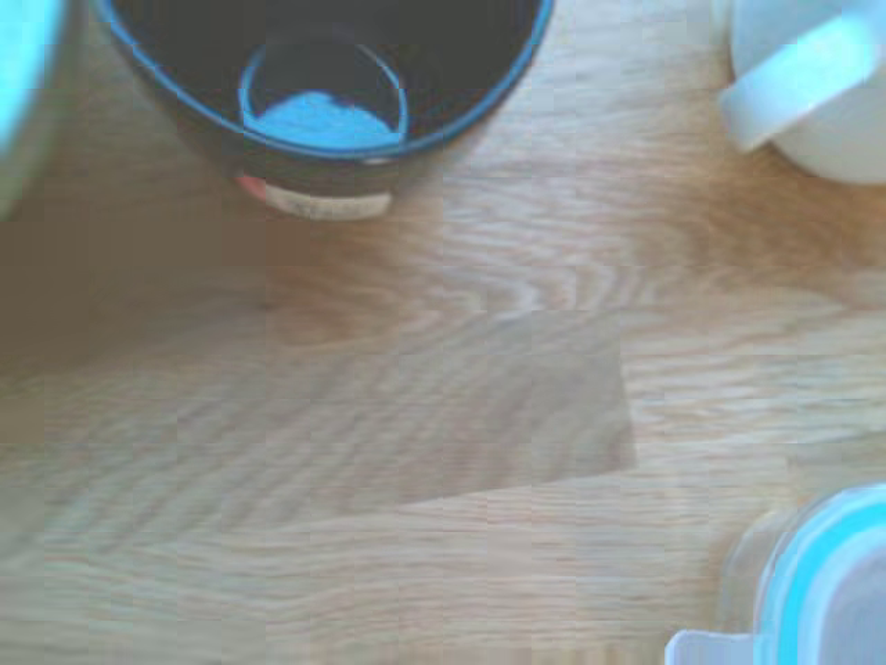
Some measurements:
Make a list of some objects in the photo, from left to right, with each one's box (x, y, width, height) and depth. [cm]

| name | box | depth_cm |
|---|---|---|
| black cup | [96, 0, 458, 219] | 24.7 |
| white mug | [713, 0, 173, 184] | 19.3 |

